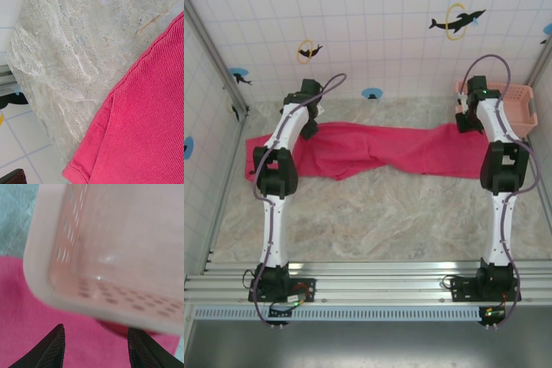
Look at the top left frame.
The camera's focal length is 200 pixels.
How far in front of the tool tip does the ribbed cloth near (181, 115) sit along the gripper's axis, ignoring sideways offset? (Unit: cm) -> 6.6 centimetres
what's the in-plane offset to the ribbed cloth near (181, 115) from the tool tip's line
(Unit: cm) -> right: 5.0 centimetres and up: 0.1 centimetres
